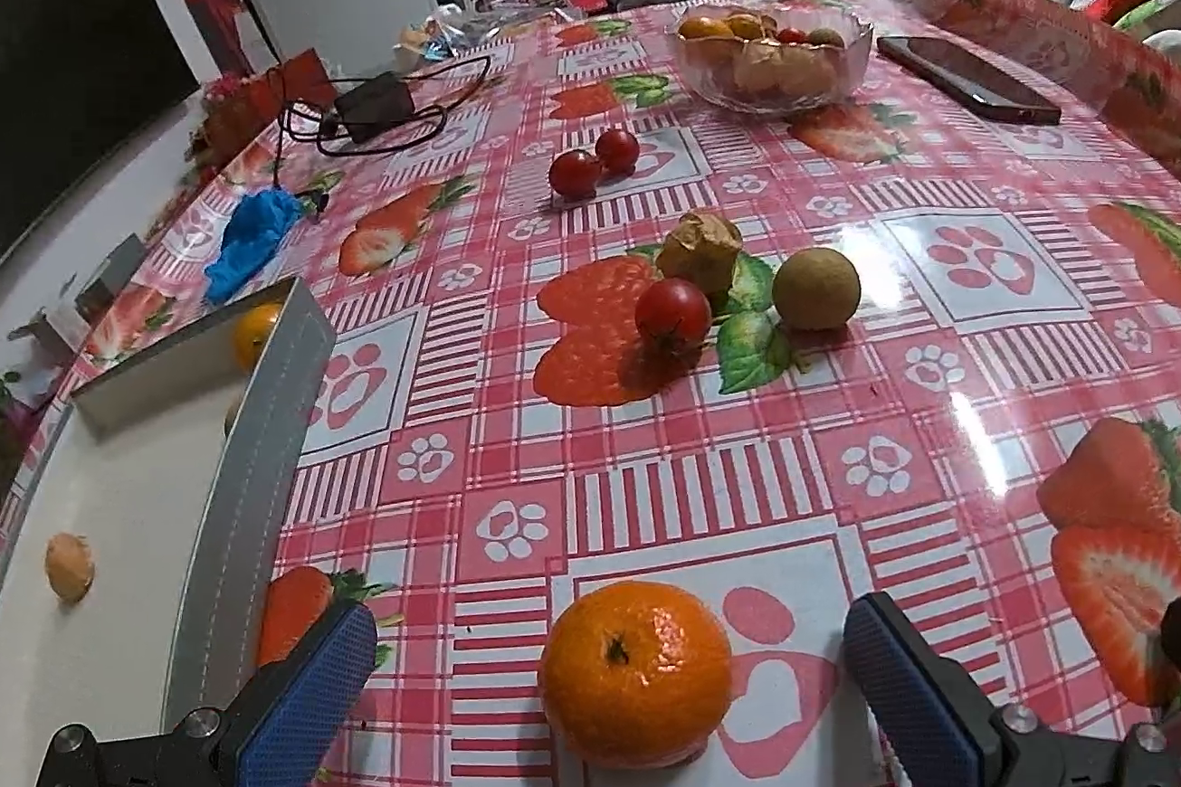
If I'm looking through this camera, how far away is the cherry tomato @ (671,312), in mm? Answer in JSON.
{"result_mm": 153}

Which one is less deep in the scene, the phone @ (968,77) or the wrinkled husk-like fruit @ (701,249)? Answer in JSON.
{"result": "wrinkled husk-like fruit"}

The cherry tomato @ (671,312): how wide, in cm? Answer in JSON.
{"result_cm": 2.2}

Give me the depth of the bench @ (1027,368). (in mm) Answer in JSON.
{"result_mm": 133}

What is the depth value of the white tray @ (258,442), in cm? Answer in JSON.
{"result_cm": 15.8}

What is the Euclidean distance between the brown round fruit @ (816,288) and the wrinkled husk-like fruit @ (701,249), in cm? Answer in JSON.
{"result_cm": 3.7}

